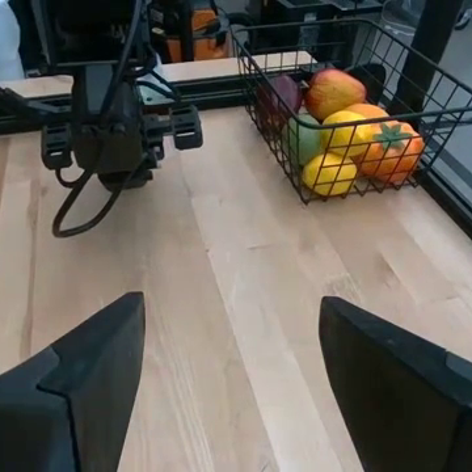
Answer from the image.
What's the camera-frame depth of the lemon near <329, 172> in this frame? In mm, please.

506

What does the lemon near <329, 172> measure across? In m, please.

0.059

